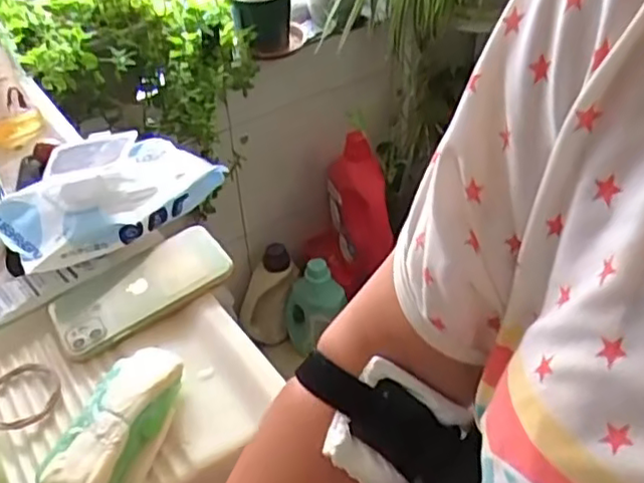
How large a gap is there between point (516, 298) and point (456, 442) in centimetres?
11.8

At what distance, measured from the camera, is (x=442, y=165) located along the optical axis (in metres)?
0.28

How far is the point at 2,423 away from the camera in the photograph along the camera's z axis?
0.47 m

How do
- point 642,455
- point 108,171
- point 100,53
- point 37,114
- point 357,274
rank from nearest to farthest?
1. point 642,455
2. point 108,171
3. point 37,114
4. point 100,53
5. point 357,274

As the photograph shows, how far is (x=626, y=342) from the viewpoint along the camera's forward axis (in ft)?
0.73

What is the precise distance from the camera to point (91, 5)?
1.09 meters

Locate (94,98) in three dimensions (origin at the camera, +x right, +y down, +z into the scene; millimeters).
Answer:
(-391, -246, 1109)

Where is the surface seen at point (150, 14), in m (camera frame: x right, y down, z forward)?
(-0.322, -0.425, 1.210)

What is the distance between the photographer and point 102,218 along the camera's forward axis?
0.57 metres

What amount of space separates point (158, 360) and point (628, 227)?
1.147 ft

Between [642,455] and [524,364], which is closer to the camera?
[642,455]

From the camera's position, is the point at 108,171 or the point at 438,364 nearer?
the point at 438,364

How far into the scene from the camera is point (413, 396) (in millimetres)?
353

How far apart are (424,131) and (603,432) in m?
1.56

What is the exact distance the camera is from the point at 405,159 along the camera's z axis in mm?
1682

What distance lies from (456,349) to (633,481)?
11.6 centimetres

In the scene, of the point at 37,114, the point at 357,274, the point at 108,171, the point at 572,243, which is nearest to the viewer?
the point at 572,243

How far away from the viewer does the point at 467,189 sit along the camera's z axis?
0.906 ft

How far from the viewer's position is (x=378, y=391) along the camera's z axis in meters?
0.35

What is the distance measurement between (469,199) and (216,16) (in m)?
1.15

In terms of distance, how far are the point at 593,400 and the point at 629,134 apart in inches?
3.58

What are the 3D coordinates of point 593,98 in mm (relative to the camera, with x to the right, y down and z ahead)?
(93, -49, 228)

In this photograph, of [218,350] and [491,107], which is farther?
[218,350]
